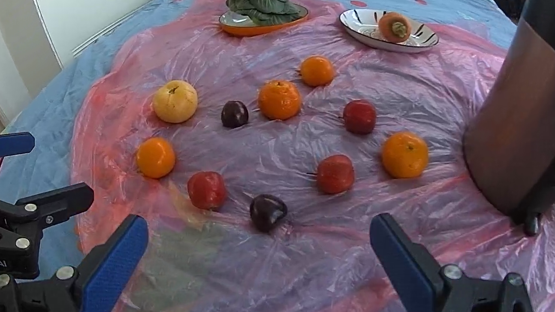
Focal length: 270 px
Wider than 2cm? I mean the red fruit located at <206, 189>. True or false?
true

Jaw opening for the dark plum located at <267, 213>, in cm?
about 2.7cm

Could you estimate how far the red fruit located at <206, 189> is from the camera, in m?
about 0.206m

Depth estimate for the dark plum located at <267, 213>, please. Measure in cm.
about 19.3cm

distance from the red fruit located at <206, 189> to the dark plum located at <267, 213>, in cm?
about 5.2cm

